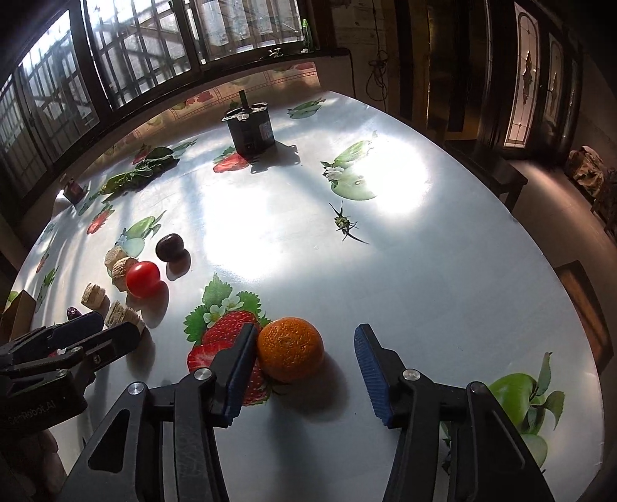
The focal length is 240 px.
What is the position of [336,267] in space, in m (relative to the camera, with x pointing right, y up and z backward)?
(0.021, -0.001, -0.153)

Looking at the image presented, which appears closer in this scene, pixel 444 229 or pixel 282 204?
pixel 444 229

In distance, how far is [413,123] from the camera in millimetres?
964

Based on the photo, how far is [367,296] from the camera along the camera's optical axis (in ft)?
0.449

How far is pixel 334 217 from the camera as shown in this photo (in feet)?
0.598

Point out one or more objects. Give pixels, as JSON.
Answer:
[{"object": "cardboard box", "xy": [19, 308]}]

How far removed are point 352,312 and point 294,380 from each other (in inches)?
2.04

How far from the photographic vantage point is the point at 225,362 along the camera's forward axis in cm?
8.3

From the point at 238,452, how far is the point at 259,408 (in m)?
0.029

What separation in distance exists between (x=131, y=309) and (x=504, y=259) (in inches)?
9.83

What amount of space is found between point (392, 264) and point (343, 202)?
0.073 m

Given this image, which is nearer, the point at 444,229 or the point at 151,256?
the point at 444,229

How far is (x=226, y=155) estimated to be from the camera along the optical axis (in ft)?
0.984

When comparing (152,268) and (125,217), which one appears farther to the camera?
(125,217)

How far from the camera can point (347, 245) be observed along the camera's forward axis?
162 millimetres

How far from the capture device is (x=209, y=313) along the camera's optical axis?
147 mm

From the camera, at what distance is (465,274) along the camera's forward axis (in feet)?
0.401

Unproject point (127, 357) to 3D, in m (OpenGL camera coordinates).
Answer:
(-0.134, -0.068, -0.132)
